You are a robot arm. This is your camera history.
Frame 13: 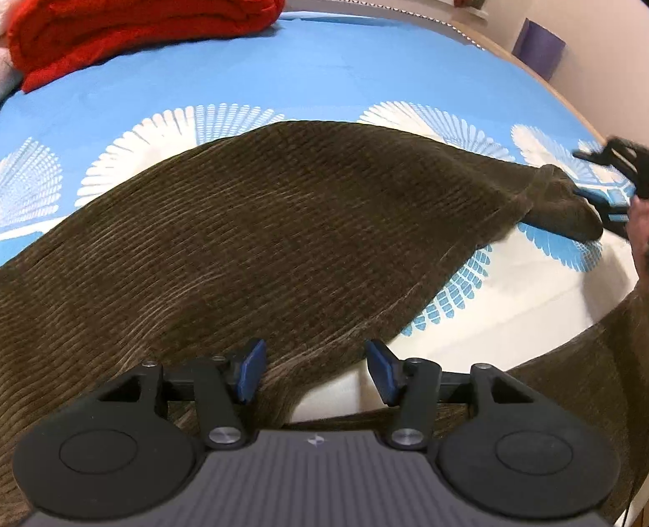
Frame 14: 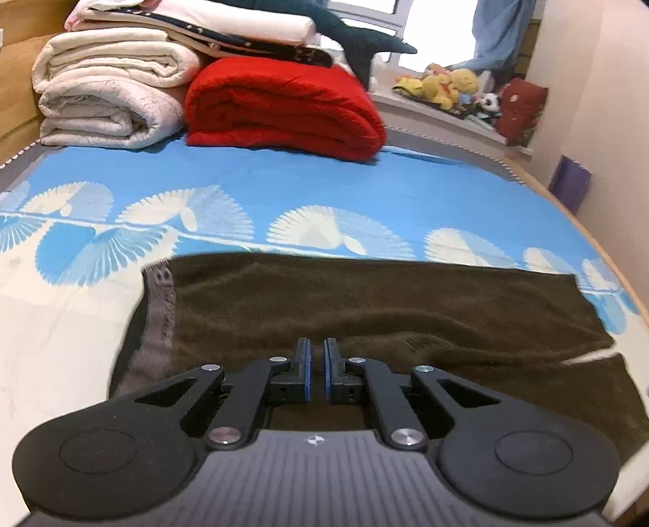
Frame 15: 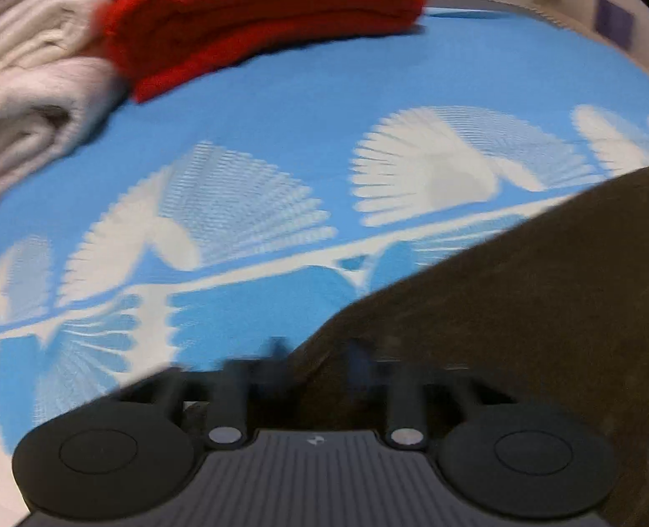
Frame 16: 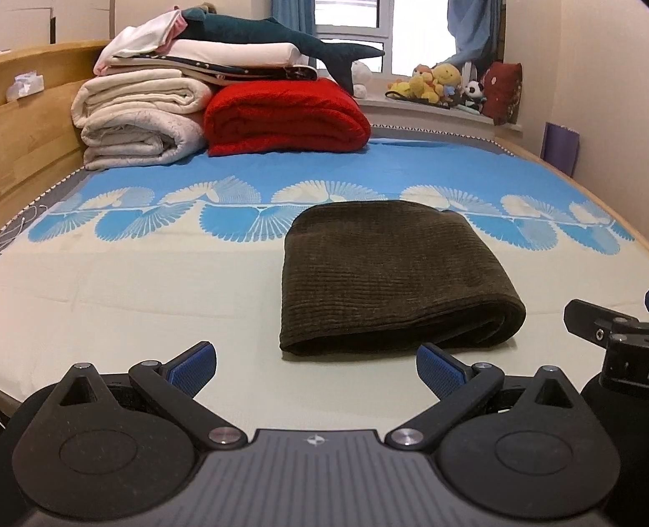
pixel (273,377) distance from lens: 32.5 cm.
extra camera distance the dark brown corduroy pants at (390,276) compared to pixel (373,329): 5.9 cm.
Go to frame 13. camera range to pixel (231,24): 44.8 cm.
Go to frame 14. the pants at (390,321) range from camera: 41.7 cm.
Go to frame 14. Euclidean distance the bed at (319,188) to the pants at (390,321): 39.8 cm.
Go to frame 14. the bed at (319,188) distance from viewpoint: 70.8 cm.
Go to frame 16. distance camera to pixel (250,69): 93.7 cm.
